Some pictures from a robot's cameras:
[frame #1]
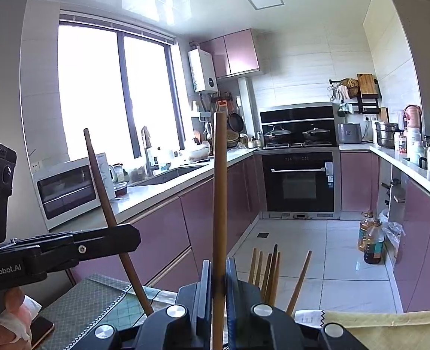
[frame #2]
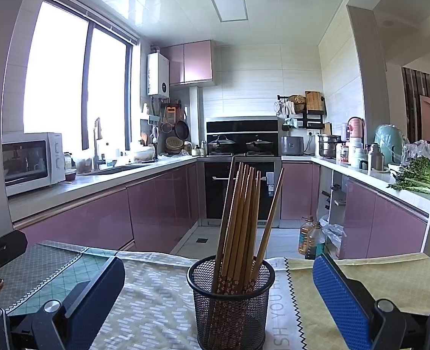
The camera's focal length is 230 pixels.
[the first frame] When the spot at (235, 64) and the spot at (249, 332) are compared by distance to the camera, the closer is the spot at (249, 332).
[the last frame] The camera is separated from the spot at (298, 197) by 239 cm.
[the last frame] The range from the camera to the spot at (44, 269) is 36 cm.
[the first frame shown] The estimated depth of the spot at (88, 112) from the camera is 147 cm.
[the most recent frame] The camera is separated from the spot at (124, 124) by 240 cm.
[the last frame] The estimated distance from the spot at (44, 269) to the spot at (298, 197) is 239 cm.
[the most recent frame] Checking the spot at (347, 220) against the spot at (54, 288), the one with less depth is the spot at (54, 288).
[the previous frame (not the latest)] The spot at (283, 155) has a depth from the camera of 232 cm.
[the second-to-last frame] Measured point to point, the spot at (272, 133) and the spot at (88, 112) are 184 cm apart.
